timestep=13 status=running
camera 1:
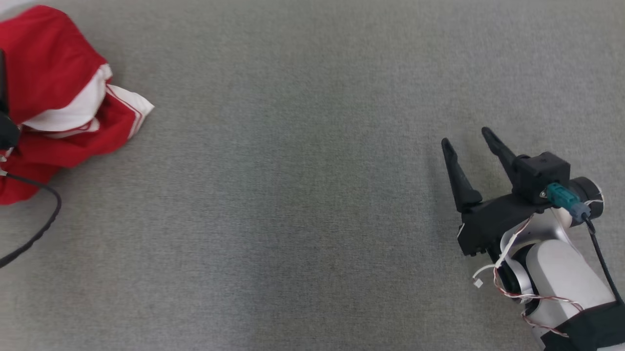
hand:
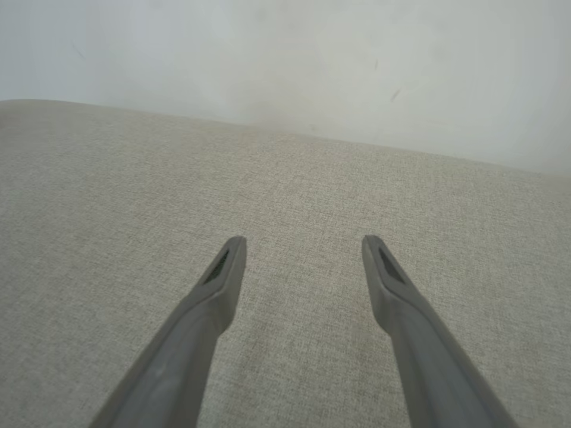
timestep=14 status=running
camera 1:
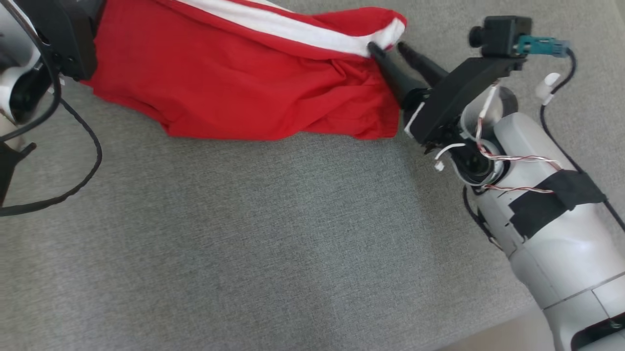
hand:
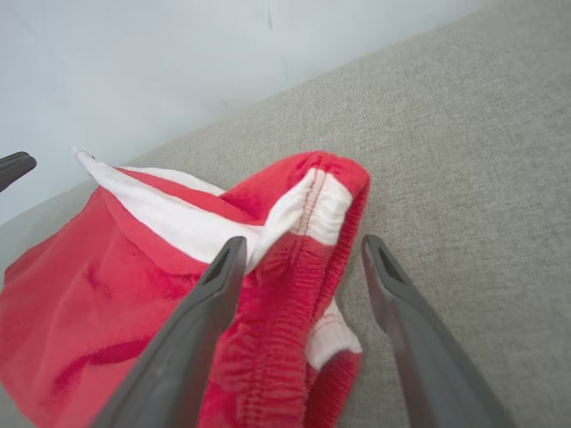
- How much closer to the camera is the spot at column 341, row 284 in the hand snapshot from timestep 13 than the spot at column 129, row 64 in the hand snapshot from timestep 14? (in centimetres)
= 22.2
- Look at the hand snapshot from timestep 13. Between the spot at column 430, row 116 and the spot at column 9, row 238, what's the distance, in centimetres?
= 44.6
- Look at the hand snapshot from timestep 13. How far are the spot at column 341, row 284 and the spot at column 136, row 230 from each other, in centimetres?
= 13.5
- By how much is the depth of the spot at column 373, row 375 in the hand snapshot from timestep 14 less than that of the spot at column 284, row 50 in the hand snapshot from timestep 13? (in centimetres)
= 29.8
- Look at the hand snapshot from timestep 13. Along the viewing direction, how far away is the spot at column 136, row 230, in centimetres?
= 19.7
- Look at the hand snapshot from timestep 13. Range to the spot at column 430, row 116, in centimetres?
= 38.2
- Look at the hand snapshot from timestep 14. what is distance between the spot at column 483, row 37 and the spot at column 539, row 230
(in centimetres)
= 13.0
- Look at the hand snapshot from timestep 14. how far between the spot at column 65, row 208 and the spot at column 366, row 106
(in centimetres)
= 35.3
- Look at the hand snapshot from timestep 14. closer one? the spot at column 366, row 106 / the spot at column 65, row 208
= spot at column 366, row 106
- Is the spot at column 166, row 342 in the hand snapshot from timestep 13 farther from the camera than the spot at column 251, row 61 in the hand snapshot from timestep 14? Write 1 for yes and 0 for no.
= 0
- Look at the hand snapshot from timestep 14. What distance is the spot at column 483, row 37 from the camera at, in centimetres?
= 15.9
